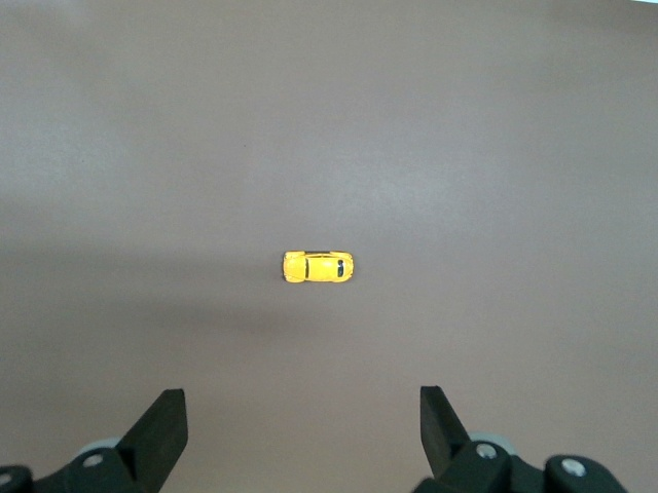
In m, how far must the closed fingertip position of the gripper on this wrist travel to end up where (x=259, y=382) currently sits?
0.516

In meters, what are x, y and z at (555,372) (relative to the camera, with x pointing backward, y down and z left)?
(-0.649, 0.205, -0.369)

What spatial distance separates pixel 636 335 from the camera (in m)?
0.645

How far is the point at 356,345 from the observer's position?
64.1 cm

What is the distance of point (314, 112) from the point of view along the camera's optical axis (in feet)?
2.008

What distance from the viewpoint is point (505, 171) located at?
62.3 centimetres

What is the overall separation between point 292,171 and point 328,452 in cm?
46.2

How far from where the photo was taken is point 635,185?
0.626 meters

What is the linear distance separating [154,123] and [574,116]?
0.653 meters

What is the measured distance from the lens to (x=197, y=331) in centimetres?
63.5

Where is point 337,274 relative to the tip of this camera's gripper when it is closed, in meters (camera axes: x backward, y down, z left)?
(-0.444, -0.019, -0.020)

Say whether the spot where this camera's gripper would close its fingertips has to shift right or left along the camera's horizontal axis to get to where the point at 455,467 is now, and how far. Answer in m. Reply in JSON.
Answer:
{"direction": "right", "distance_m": 0.043}

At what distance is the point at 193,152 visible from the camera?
0.613 meters

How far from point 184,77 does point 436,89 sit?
387mm

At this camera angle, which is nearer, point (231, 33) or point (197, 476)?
point (231, 33)

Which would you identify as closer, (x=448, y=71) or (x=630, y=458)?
(x=448, y=71)

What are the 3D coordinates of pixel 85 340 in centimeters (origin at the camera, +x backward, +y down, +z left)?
(-63.1, 14.8, 39.3)

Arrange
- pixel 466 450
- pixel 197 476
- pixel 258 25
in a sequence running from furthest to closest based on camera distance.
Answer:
pixel 197 476 > pixel 258 25 > pixel 466 450

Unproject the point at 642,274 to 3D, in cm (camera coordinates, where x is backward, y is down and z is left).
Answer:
(-63.7, 4.3, -50.2)

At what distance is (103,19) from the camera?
23.47 inches

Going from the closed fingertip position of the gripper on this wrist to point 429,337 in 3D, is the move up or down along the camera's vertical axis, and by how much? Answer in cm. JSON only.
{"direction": "down", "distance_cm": 8.5}

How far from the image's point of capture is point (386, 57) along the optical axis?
23.92 inches

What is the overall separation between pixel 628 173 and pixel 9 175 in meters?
0.968

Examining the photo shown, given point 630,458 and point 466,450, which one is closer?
point 466,450

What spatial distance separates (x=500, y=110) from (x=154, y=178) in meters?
0.548

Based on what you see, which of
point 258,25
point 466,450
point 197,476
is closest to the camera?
point 466,450

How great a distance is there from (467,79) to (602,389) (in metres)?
0.552
